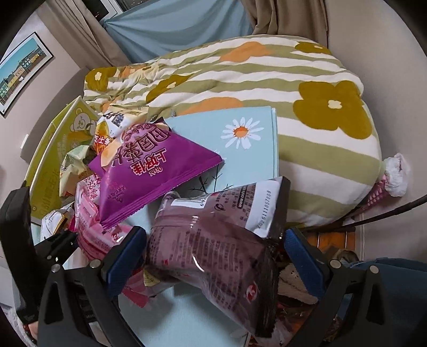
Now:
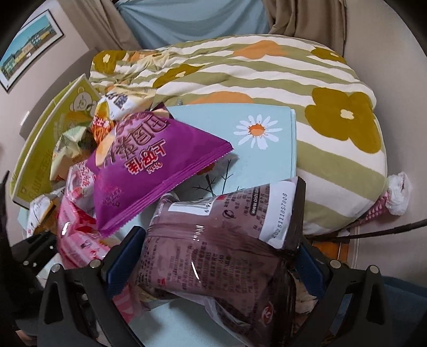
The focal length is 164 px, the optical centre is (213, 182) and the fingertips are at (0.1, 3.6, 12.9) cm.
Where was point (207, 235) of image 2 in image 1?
[202, 223]
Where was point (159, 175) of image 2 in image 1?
[159, 178]
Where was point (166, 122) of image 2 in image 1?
[167, 134]
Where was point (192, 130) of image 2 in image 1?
[188, 142]
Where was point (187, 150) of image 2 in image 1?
[184, 159]
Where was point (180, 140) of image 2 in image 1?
[179, 150]
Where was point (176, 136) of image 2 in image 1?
[175, 146]
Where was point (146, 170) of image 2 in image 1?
[148, 173]
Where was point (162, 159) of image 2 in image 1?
[163, 164]
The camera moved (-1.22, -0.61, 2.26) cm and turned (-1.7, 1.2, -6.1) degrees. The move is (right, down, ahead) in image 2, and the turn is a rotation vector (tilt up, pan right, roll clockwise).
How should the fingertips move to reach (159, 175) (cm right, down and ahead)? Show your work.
In image 1: (159, 178)
Lens distortion: small
Without the rotation = (159, 178) rotated by (1.7, -1.2, 6.1) degrees = (156, 167)
Parallax in y = 167 - 175 = -8 px, too small to triangulate
Depth ~ 12.2 cm
Right of the camera ~ -4.2 cm
Down from the camera ~ -0.5 cm
From the fingertips = (right, down, depth) - fingertips = (-4.2, -0.5, 12.2) - (0.1, 3.6, 12.9) = (-4.3, -4.1, -0.7) cm
Between the fingers? no
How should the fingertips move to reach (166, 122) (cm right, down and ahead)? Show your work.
In image 1: (167, 134)
Lens distortion: small
Without the rotation = (167, 134) rotated by (1.7, -1.2, 6.1) degrees = (169, 123)
Parallax in x = 169 - 166 = 3 px, too small to triangulate
Depth ~ 13.2 cm
Right of the camera ~ -4.1 cm
Down from the camera ~ -5.1 cm
From the fingertips = (right, down, depth) - fingertips = (-4.1, -5.1, 13.2) - (0.1, 3.6, 12.9) = (-4.2, -8.7, 0.3) cm
Between the fingers? no
